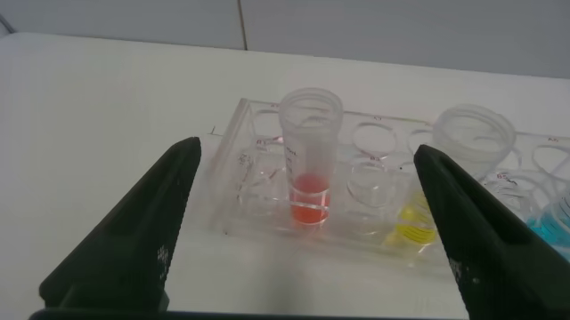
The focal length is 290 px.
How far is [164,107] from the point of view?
0.324 metres

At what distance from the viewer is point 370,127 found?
291mm

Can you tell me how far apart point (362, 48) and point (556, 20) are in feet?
0.615

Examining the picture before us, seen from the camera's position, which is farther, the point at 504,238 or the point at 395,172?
the point at 395,172

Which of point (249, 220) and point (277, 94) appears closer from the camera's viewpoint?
point (249, 220)

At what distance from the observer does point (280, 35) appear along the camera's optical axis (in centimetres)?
35.7

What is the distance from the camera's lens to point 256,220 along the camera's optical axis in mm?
236

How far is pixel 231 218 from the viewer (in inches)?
9.38

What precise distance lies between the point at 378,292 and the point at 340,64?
0.867 feet

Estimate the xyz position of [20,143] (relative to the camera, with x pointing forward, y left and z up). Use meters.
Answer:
(0.300, 0.275, 0.021)

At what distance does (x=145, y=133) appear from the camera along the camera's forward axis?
0.301 m

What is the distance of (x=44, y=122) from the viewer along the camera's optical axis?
0.318m

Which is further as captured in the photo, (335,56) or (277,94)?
(335,56)

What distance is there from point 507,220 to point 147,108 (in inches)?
13.20

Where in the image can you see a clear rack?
(245, 178)

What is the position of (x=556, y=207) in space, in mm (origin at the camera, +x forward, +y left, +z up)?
(178, -170, -28)

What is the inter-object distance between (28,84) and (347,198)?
416 mm

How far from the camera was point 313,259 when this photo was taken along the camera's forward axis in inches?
8.49
